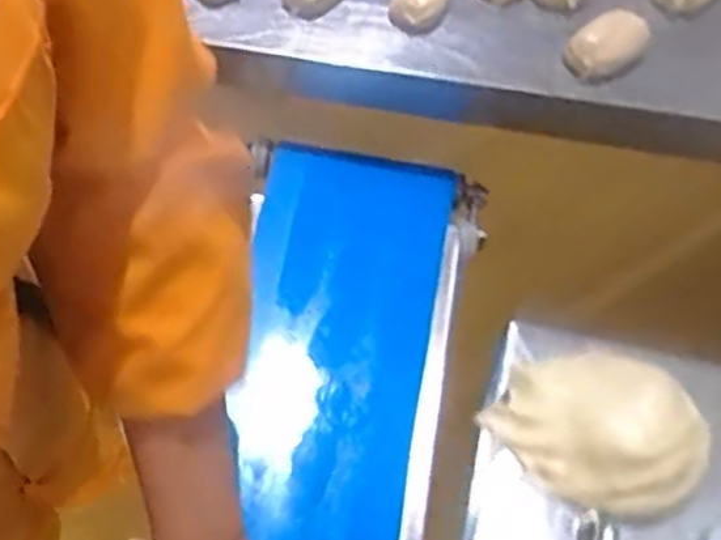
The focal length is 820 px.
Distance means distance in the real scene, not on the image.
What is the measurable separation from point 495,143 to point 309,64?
0.544 ft

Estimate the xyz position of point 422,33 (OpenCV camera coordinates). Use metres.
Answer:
(0.041, -0.189, 0.716)

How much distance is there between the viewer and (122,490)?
1.310m

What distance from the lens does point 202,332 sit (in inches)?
15.79

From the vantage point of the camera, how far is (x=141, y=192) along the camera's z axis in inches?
14.13

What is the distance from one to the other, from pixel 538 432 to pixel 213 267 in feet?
0.567

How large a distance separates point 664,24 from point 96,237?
22.29 inches

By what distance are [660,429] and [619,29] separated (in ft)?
1.273

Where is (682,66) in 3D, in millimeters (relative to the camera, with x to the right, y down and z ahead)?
(246, -160, 765)

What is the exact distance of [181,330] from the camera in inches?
15.69

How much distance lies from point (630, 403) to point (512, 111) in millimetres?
335

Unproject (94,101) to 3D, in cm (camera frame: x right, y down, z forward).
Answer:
(-11.1, -7.1, 33.5)

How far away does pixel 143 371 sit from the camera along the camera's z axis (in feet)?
1.339

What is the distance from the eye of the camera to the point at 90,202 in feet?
1.165

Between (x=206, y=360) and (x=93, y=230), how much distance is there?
90 millimetres

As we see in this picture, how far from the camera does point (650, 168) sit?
2.417 feet

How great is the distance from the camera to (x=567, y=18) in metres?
0.739

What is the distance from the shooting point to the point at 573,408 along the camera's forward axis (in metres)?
0.418
